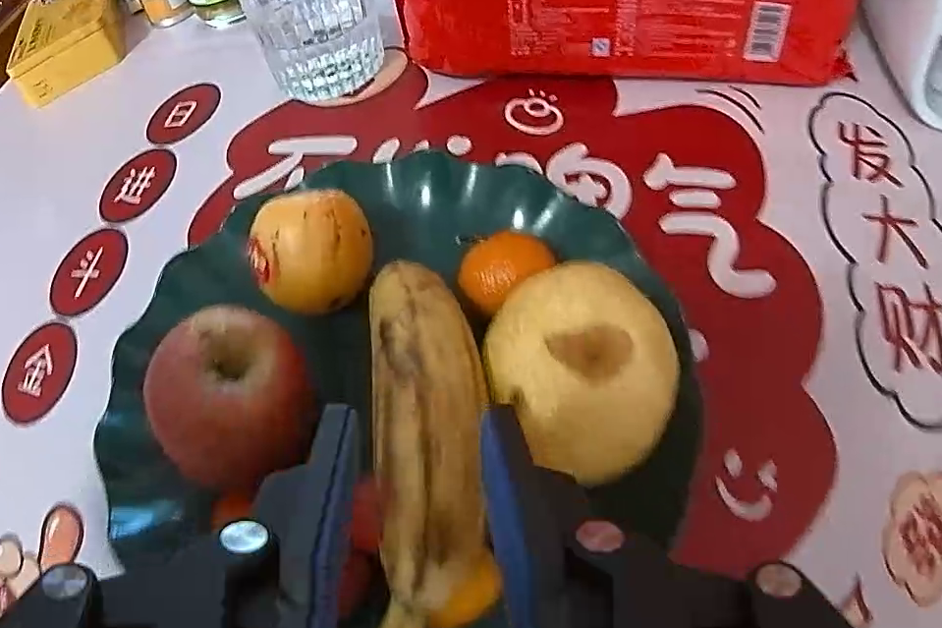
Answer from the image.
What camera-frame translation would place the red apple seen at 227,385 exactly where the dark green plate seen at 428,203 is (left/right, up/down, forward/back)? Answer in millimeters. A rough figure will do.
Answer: 69 millimetres to the right; 68 millimetres up; 80 millimetres forward.
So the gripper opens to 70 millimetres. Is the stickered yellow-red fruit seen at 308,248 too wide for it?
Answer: Nope.
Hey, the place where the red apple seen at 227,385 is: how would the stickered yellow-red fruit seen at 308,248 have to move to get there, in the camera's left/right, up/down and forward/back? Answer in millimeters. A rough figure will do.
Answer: 22 millimetres to the left; 47 millimetres down; 36 millimetres back.
